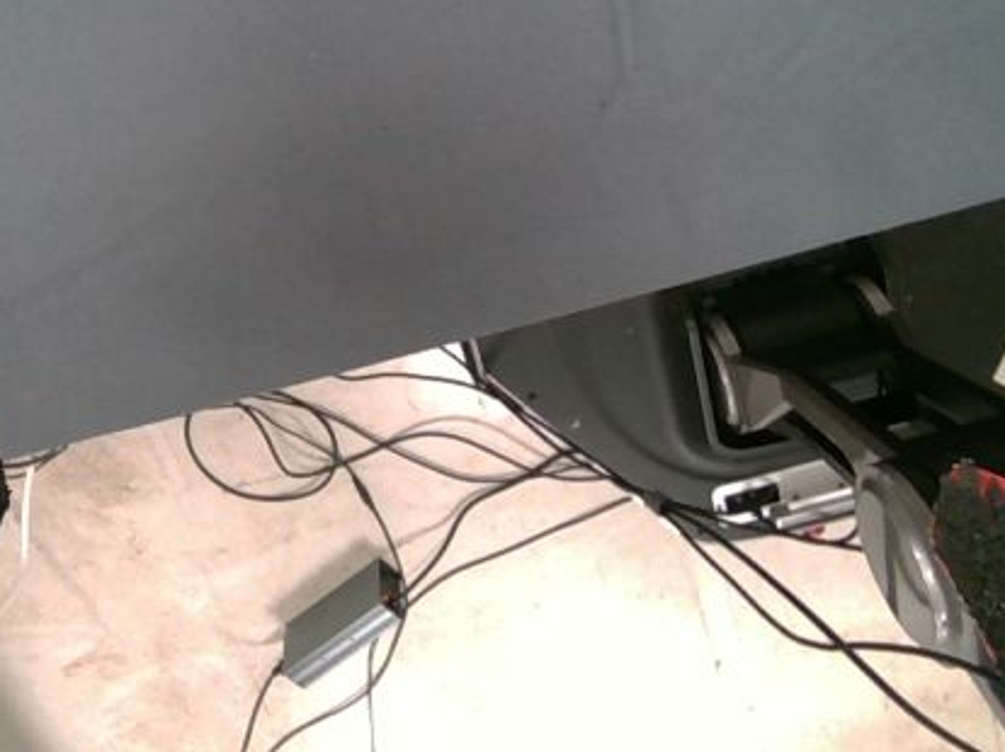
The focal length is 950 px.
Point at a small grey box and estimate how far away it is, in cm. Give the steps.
Position in the image: (341, 619)
Edges: (278, 669), (402, 579)
Apparent span = √((402 - 278)² + (669 - 579)²) = 153 px
True span ≈ 27.7 cm
Depth = focal length · true span / apparent span = 950 · 27.7 / 153 = 172.0 cm
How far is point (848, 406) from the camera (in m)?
0.77
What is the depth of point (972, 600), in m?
0.09
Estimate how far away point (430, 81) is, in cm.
28.5
